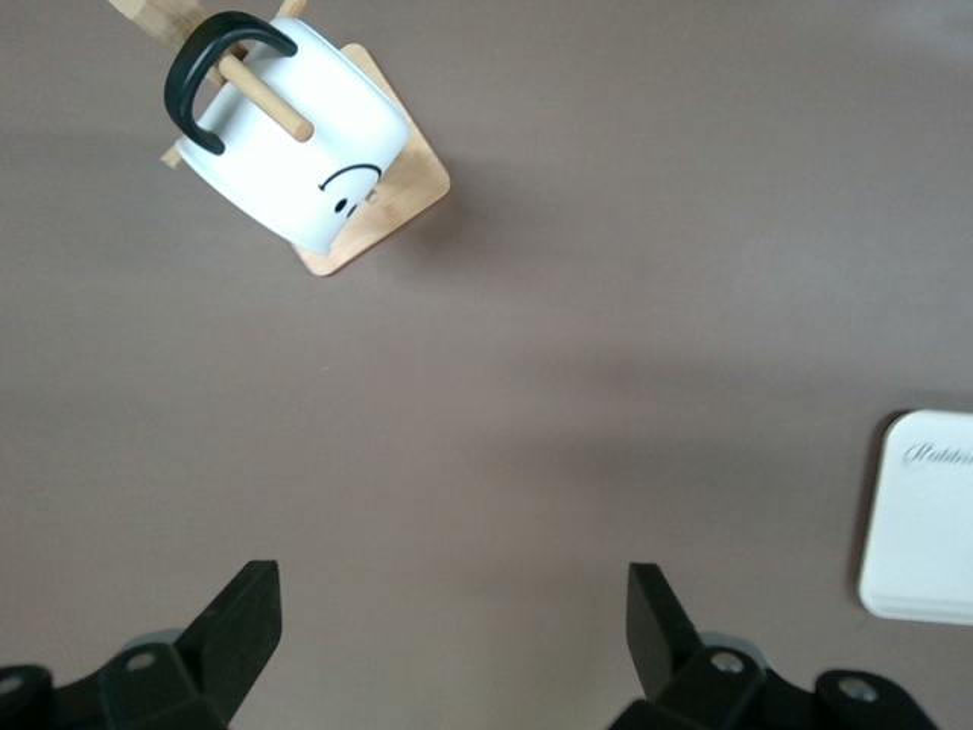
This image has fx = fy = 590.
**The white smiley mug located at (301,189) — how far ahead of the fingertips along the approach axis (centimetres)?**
14 cm.

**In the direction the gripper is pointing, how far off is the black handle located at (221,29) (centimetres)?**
10 cm in the pointing direction.

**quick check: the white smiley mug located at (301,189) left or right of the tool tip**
Left.

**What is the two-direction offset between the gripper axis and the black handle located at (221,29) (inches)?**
The gripper should go 4 in left and 8 in up.

